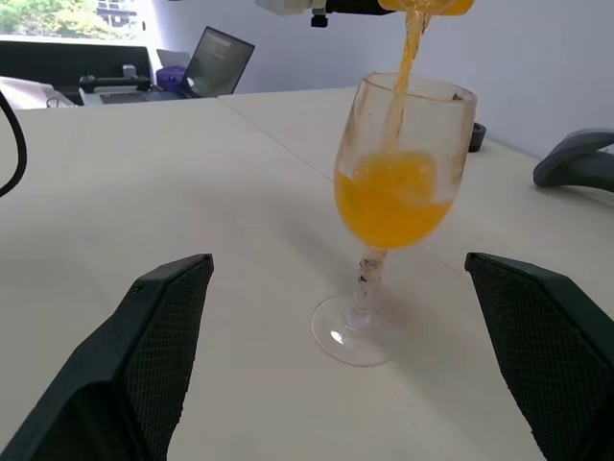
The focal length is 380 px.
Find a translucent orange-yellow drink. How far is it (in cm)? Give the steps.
Pixel: (387, 206)
Edge pixels: (343, 219), (435, 180)
Size in the image = √((435 − 343)² + (219 − 180)²) = 100 px
True size ≈ 5.0 cm
Distance = focal length × true size ÷ size in the image = 380 × 5.0 ÷ 100 = 19.0 cm
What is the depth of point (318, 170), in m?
0.48
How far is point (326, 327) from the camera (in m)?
0.27
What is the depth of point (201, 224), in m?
0.35
